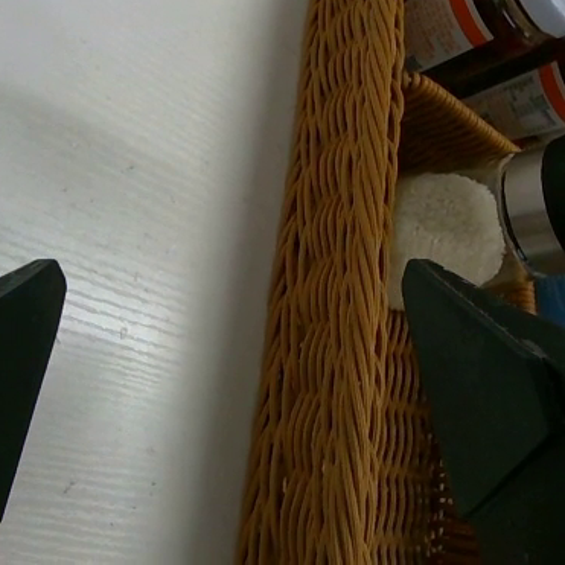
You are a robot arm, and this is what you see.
(1) Does the wicker tray at (346, 485) appear on the right-hand side relative to the gripper?
Solution: yes
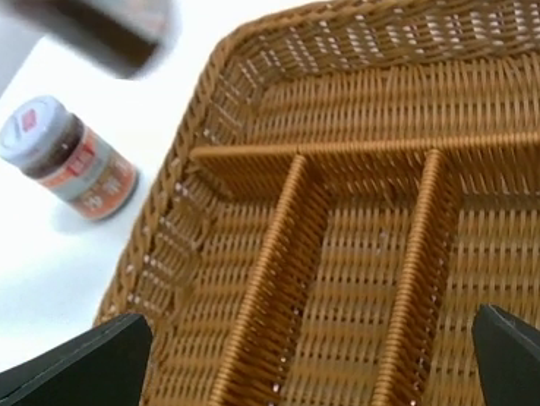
(2) Does the brown wicker tray at (400, 159) appear on the right-hand side relative to the gripper?
Solution: yes
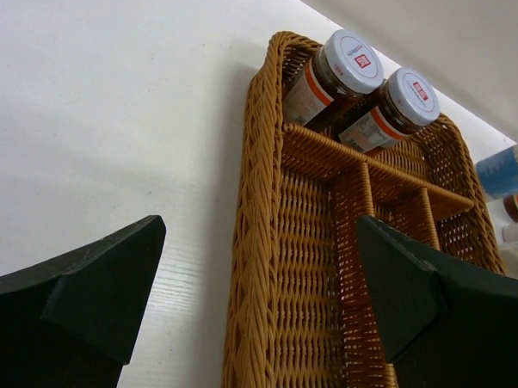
(3) Does the white-lidded jar at (342, 73) appear on the right-hand side relative to the gripper?
Solution: yes
